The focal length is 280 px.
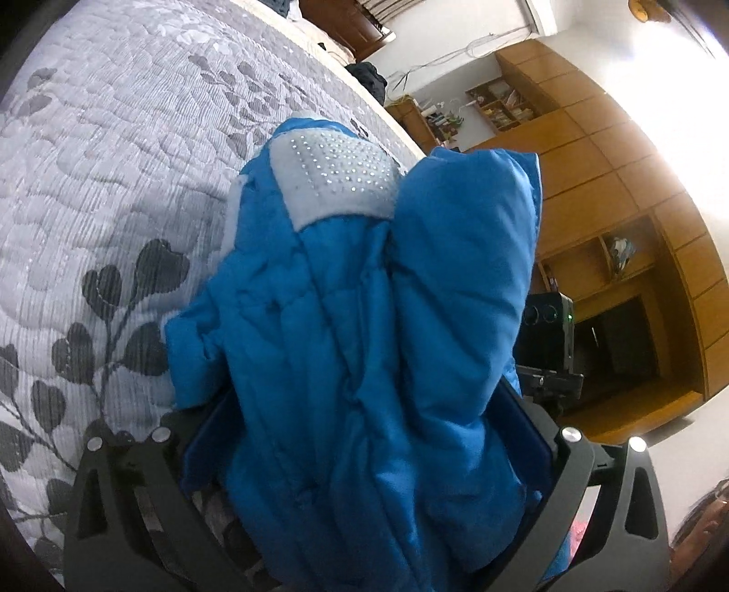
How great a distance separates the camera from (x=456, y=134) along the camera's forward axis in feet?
8.92

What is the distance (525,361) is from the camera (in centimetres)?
25.9

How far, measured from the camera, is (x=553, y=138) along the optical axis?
153.2cm

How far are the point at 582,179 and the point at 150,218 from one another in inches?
87.42

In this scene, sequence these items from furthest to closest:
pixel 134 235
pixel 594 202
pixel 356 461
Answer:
1. pixel 594 202
2. pixel 134 235
3. pixel 356 461

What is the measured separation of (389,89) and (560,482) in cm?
330.9

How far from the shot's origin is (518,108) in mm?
2132

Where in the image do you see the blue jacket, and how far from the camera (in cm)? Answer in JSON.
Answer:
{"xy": [365, 318], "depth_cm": 6.9}

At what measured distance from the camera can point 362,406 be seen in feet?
0.22

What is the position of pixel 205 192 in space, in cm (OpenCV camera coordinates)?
(-8.7, -5.8, 12.5)

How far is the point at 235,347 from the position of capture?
71mm

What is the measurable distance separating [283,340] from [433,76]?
3.43 metres

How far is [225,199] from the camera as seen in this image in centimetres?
13.6

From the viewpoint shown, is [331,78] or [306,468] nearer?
[306,468]

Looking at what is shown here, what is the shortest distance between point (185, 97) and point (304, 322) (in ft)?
0.61

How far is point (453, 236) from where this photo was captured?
66 millimetres

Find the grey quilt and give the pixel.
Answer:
(114, 191)

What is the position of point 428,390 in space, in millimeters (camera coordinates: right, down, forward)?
(15, 22, 65)

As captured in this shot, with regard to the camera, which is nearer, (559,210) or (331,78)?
(331,78)
